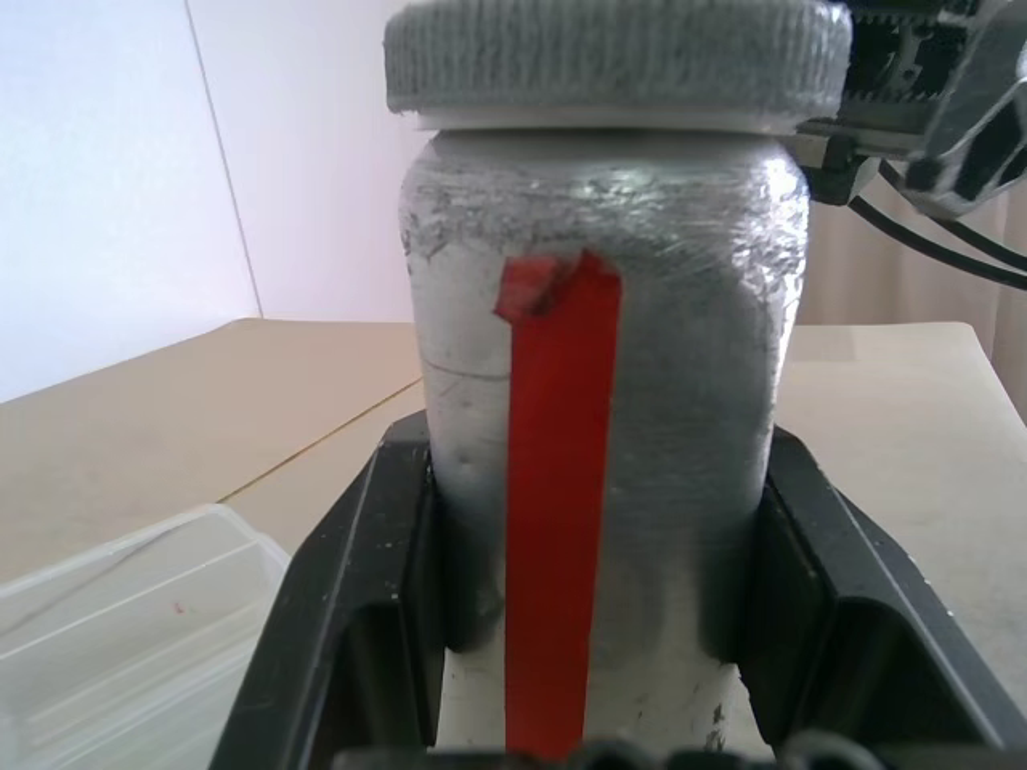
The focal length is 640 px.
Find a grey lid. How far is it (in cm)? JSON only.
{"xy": [743, 56], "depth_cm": 5.3}
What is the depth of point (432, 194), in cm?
6.1
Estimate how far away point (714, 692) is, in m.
0.08
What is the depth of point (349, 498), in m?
0.07
